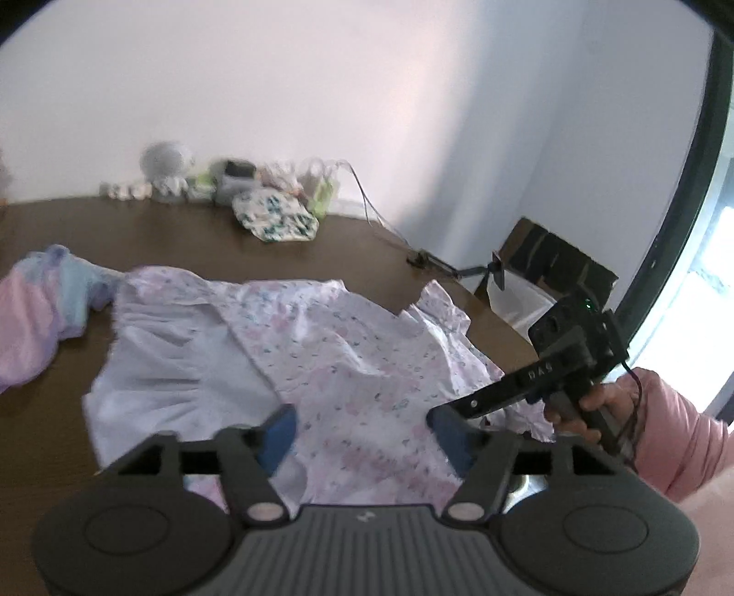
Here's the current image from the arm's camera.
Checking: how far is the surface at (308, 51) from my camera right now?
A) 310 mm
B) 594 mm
B
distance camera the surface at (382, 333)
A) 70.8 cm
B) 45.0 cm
B
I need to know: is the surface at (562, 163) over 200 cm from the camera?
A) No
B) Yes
A
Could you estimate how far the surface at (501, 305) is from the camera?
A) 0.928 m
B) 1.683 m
A
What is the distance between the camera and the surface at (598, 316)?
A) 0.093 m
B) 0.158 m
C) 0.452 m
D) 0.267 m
D
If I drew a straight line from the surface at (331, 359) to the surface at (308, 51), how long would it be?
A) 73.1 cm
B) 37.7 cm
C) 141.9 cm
A
